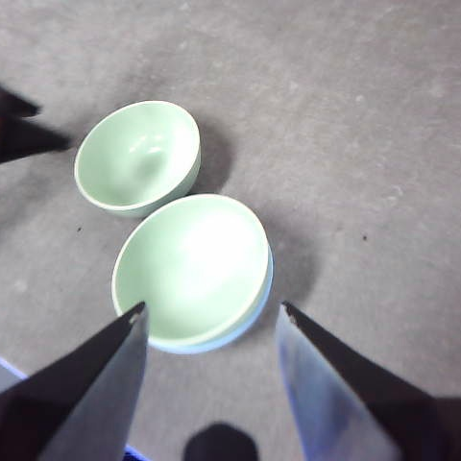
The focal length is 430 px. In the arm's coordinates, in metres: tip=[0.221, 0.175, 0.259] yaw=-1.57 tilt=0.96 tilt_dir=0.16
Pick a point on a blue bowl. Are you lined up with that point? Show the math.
Blue bowl: at (231, 334)
Going straight down, the gripper lands at: (280, 431)
Offset right in the image ≈ -0.027 m
Offset up in the image ≈ 0.059 m
Image right, in the arm's axes = (cos(yaw), sin(yaw)) = (cos(-1.57), sin(-1.57)) = (0.001, -1.000)
Image up, in the arm's axes = (-sin(yaw), cos(yaw)) = (1.000, 0.001)
Move = offset right × image right + offset up × image up = -0.027 × (0.001, -1.000) + 0.059 × (1.000, 0.001) = (0.059, 0.027) m
Target = tip + move = (0.221, 0.175) + (0.059, 0.027) = (0.280, 0.202) m
Distance to move = √(0.059² + 0.027²) = 0.065 m
Lined up (within 0.02 m)? 0.065 ≥ 0.02, so no
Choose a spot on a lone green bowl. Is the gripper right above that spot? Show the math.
Lone green bowl: at (137, 155)
Going straight down, the gripper lands at: (280, 431)
Offset right in the image ≈ -0.141 m
Offset up in the image ≈ 0.291 m
Image right, in the arm's axes = (cos(yaw), sin(yaw)) = (cos(-1.57), sin(-1.57)) = (0.001, -1.000)
Image up, in the arm's axes = (-sin(yaw), cos(yaw)) = (1.000, 0.001)
Move = offset right × image right + offset up × image up = -0.141 × (0.001, -1.000) + 0.291 × (1.000, 0.001) = (0.291, 0.141) m
Target = tip + move = (0.221, 0.175) + (0.291, 0.141) = (0.512, 0.316) m
Distance to move = √(0.291² + 0.141²) = 0.323 m
Lined up (within 0.02 m)? 0.323 ≥ 0.02, so no
